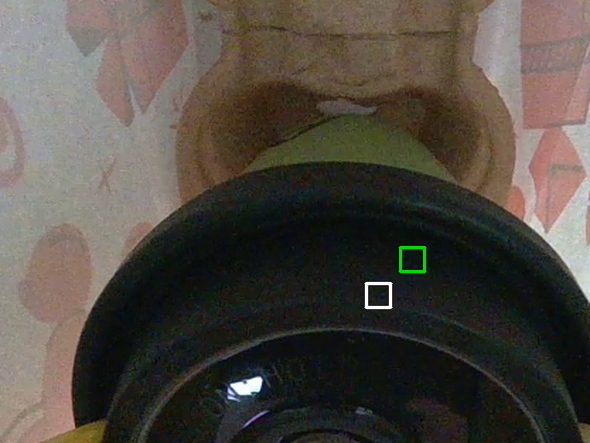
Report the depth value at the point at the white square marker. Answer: ~65 millimeters
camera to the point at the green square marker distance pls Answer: ~72 millimeters
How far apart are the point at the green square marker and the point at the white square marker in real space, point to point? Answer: ~9 millimeters
